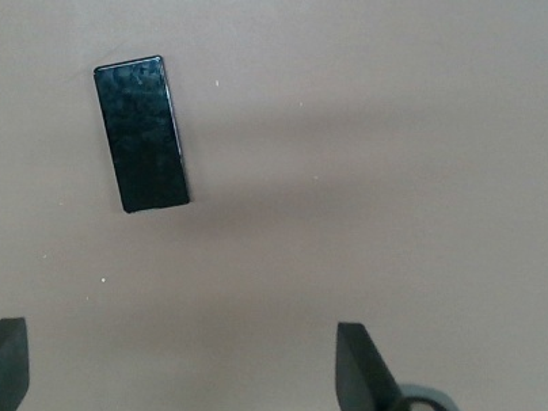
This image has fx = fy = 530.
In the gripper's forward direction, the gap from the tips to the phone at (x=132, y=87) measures 38.1 centimetres.
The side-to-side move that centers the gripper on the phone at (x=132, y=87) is 7.6 centimetres left.
